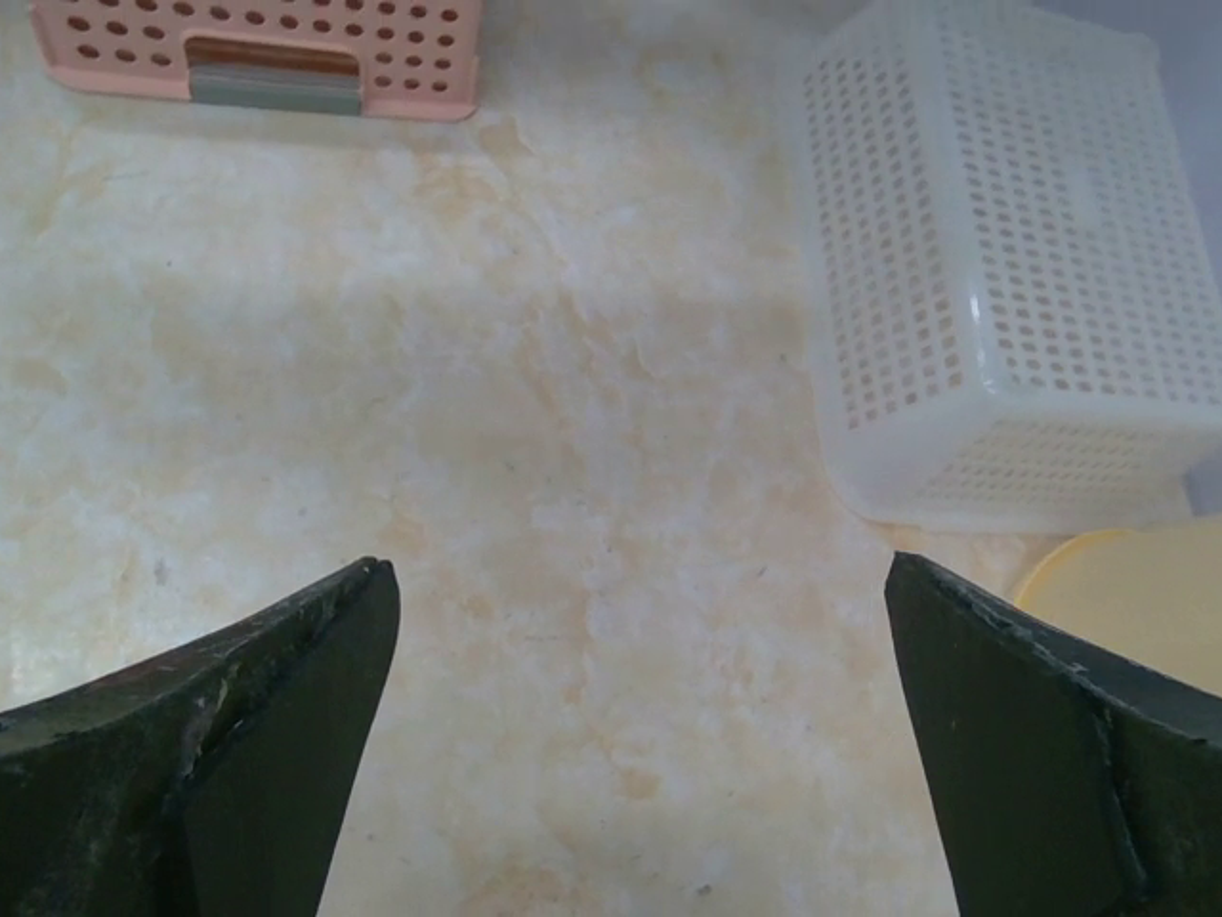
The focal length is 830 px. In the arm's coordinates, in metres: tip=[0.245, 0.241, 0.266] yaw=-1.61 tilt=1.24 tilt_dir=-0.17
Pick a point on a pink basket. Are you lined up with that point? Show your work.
Pink basket: pixel (119, 46)
Where the gripper would land if it went straight down: (443, 684)
Error right in the image ≈ -0.179 m
Error up in the image ≈ 0.280 m
Image right, in the arm's axes = (cos(yaw), sin(yaw)) = (cos(-1.61), sin(-1.61)) = (-0.039, -0.999)
Image up, in the arm's axes = (-sin(yaw), cos(yaw)) = (0.999, -0.039)
Move = error right * image right + error up * image up = -0.179 * (-0.039, -0.999) + 0.280 * (0.999, -0.039) = (0.287, 0.168) m
Goal = tip + move = (0.245, 0.241) + (0.287, 0.168) = (0.532, 0.409) m
Distance to move = sqrt(0.287^2 + 0.168^2) = 0.333 m
Lined up (within 0.02 m)? 0.333 >= 0.02, so no
